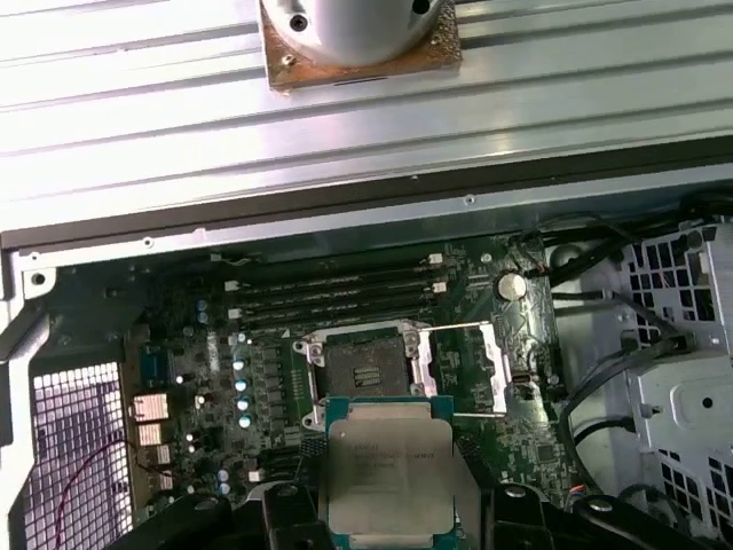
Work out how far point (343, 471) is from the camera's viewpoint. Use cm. ~15.2 cm.
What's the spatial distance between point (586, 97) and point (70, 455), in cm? ~43.7 cm.
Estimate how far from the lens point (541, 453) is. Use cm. ~32.8 cm.
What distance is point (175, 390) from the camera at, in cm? ~33.2 cm.
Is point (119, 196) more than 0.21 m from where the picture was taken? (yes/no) Yes.
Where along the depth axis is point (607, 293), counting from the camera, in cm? ~34.5 cm.
